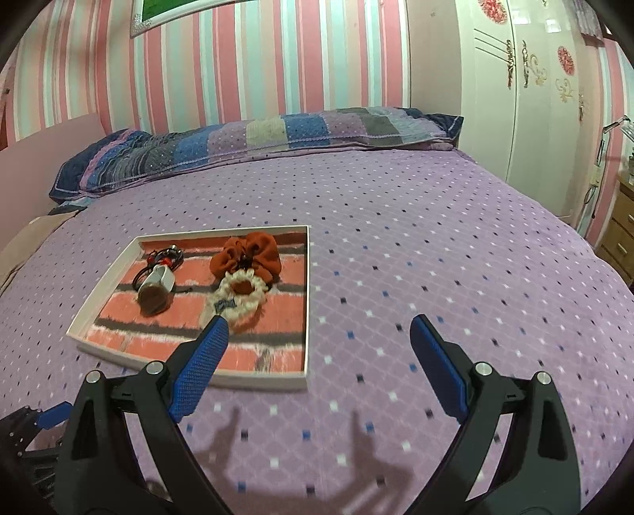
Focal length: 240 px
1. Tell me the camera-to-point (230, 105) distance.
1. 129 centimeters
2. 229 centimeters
1. 129 centimeters
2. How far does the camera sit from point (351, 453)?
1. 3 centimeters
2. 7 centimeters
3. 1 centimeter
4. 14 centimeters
4. 14 centimeters
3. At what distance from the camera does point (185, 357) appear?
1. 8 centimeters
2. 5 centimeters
1. 8 centimeters
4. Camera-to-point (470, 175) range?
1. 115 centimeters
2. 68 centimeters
2. 68 centimeters
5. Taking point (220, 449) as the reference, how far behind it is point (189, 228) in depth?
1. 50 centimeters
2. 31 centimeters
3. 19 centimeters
2. 31 centimeters
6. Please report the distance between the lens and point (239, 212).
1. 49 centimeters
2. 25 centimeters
1. 49 centimeters
